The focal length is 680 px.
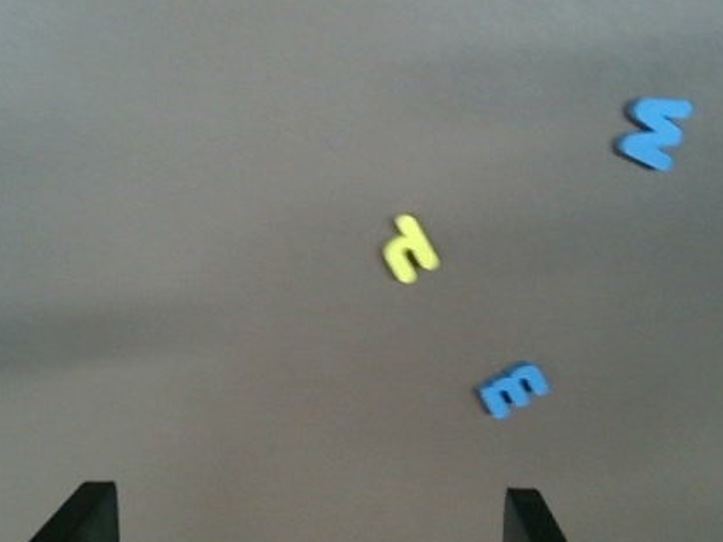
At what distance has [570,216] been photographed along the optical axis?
381 millimetres

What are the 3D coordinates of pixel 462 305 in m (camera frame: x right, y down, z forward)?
(0.058, 0.020, 0.388)

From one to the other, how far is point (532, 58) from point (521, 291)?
0.424 feet

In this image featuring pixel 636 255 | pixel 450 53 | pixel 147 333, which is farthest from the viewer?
pixel 636 255

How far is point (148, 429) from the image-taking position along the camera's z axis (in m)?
0.38

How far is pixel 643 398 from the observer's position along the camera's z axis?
0.43 metres

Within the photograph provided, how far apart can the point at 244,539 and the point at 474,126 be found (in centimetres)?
28.2

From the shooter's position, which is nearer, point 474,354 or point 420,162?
point 420,162

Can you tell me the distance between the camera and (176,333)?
368mm

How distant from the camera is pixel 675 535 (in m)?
0.47

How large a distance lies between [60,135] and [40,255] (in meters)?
0.06

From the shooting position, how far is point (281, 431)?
397 mm

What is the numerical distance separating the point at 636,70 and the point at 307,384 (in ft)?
0.82

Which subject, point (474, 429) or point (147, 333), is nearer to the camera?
point (147, 333)

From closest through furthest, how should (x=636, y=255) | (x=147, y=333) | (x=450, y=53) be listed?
(x=450, y=53) < (x=147, y=333) < (x=636, y=255)

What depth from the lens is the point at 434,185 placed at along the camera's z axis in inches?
14.29

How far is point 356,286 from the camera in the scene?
0.38 meters

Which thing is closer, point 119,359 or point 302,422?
point 119,359

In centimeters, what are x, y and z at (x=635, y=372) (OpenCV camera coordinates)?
(17.0, 6.3, 42.0)

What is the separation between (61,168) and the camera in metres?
0.33

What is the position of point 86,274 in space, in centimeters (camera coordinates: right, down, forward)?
(-14.4, 0.2, 35.0)

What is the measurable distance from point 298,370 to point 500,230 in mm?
138

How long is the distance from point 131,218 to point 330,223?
0.10 metres
